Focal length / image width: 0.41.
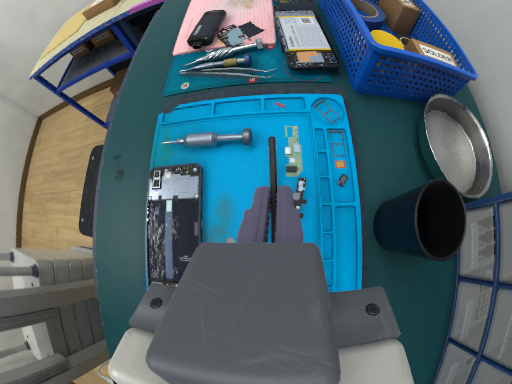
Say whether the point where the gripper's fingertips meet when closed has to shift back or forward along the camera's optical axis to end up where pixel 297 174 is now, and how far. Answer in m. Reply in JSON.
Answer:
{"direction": "forward", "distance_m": 0.057}

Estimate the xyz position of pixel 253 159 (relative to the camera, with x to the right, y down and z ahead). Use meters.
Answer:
(-0.003, -0.037, 0.234)

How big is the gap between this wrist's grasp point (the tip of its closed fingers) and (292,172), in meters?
0.066

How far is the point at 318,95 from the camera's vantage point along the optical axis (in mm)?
239

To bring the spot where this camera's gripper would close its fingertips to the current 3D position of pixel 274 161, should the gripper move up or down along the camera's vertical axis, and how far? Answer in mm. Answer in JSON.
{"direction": "up", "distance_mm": 27}

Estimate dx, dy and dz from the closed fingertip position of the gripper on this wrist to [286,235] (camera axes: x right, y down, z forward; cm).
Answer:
(0.1, 1.9, -6.5)

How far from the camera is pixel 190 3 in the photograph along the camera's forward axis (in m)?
0.325

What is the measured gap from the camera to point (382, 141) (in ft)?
0.746

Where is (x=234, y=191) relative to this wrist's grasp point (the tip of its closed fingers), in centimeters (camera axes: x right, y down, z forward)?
(-3.8, -0.3, 6.1)

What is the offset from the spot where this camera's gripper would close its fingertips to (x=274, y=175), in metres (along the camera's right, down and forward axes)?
(0.000, -0.016, -0.002)

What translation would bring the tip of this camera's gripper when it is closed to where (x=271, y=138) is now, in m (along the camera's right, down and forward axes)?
(-0.002, -0.047, -0.001)

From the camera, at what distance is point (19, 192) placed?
1186 millimetres

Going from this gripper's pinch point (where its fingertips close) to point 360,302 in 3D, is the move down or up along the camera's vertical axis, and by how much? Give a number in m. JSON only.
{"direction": "down", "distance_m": 0.030}

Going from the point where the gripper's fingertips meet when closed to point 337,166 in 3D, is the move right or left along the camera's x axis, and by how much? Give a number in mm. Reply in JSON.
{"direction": "right", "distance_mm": 77}

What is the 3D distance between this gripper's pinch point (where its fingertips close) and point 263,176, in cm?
6.4

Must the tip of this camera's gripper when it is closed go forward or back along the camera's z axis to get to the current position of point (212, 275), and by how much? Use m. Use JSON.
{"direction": "back", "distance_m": 0.127}

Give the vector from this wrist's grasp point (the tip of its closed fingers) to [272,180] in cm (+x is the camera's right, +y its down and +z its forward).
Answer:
(-0.1, -1.2, -0.2)

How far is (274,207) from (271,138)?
56mm
